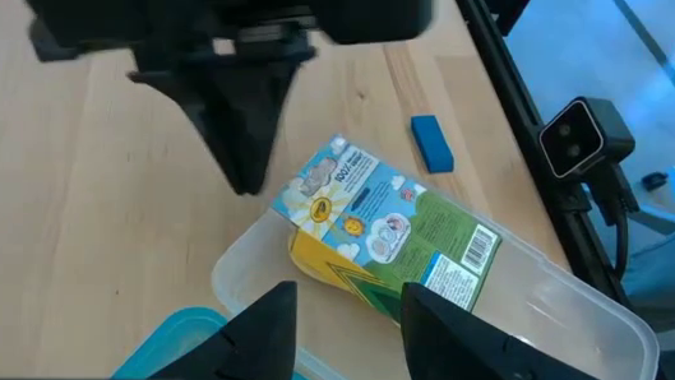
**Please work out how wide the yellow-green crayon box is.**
Looks like 7.6 centimetres.

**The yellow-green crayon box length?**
It's 11.7 centimetres long.

